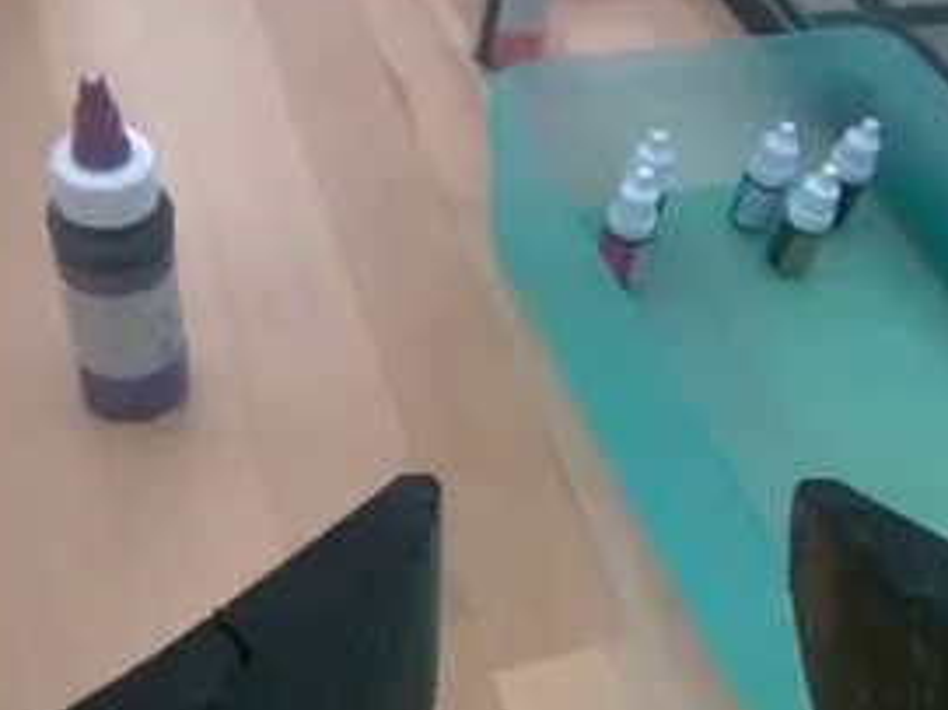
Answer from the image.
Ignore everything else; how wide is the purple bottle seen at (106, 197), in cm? 3.2 cm.
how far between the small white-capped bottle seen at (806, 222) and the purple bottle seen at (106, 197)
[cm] 26.0 cm.
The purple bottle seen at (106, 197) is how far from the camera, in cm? 30.4 cm.
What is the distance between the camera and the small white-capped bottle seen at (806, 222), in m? 0.439 m.
